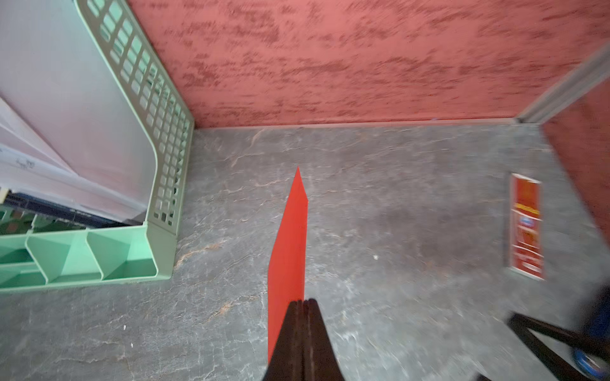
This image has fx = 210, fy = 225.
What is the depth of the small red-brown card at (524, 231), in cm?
41.2
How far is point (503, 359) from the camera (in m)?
0.334
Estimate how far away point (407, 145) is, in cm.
48.9
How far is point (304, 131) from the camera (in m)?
0.498
